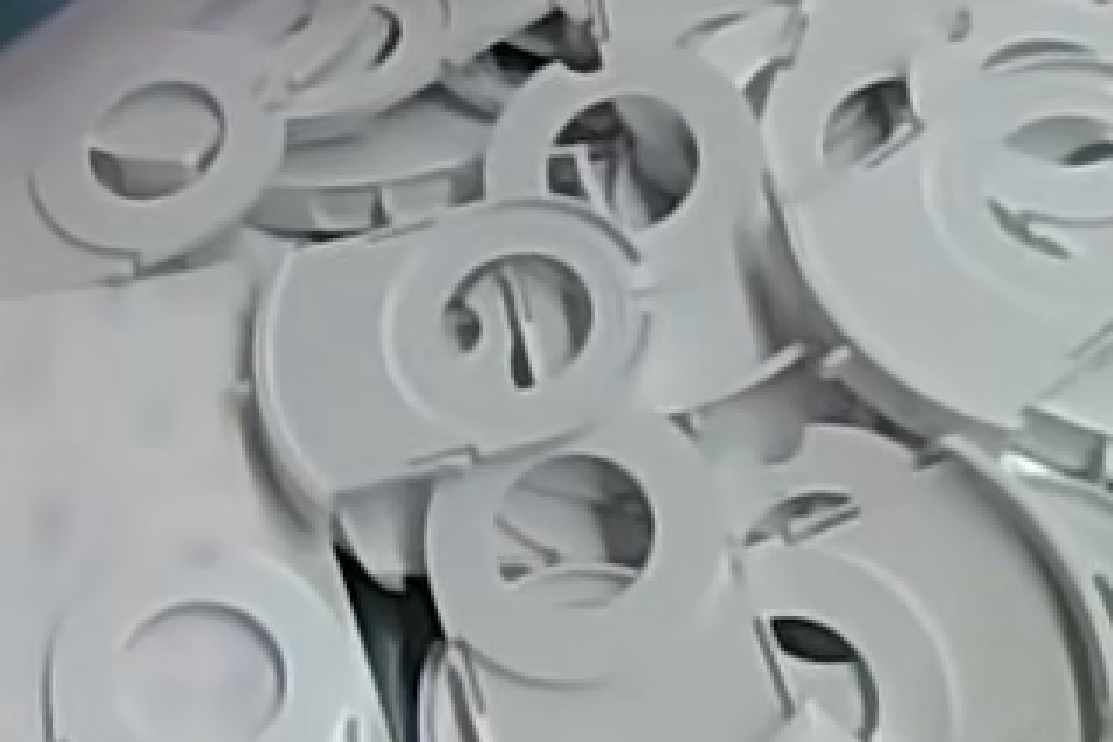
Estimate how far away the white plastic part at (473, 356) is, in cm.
42.6
